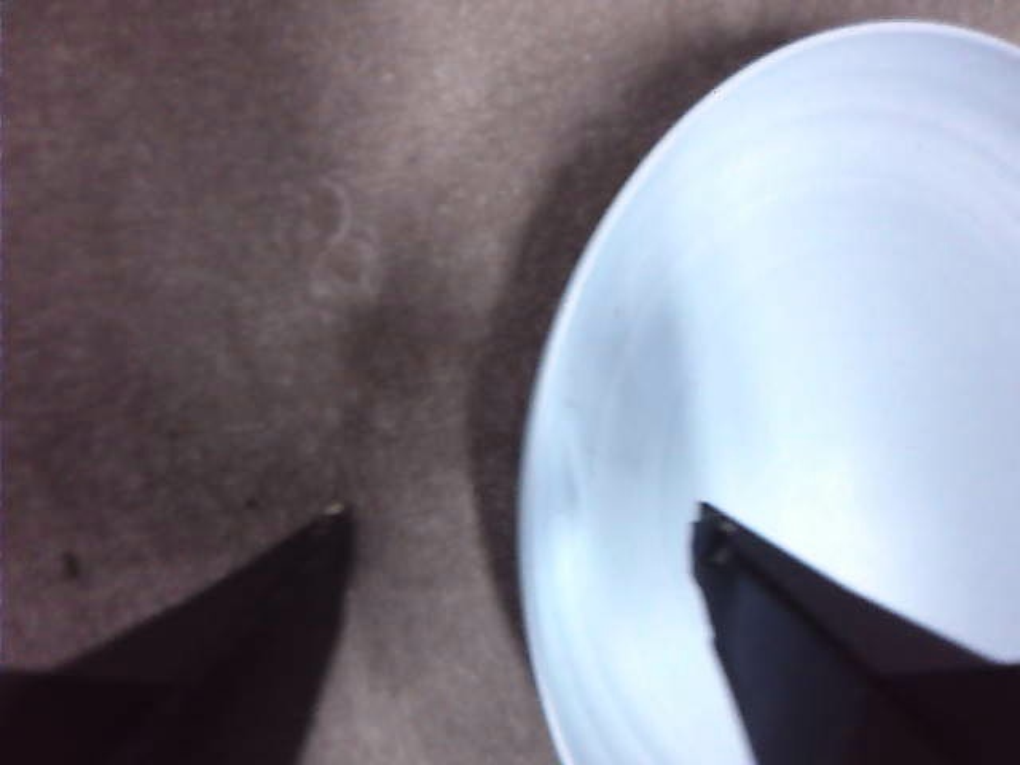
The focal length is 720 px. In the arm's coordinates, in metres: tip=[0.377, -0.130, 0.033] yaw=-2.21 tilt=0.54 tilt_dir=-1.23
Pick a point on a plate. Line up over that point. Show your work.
Plate: at (784, 346)
Spot straight below the gripper: (518, 553)
Error right in the picture ≈ 0.075 m
Error up in the picture ≈ 0.042 m
Picture right, in the arm's axes = (cos(yaw), sin(yaw)) = (cos(-2.21), sin(-2.21)) = (-0.597, -0.803)
Picture up, in the arm's axes = (-sin(yaw), cos(yaw)) = (0.803, -0.597)
Move = error right · picture right + error up · picture up = 0.075 · (-0.597, -0.803) + 0.042 · (0.803, -0.597) = (-0.011, -0.085) m
Goal = tip + move = (0.377, -0.130) + (-0.011, -0.085) = (0.366, -0.215) m
Distance to move = √((-0.011)² + (-0.085)²) = 0.086 m
Lined up before moving (within 0.02 m)? 0.086 ≥ 0.02, so no
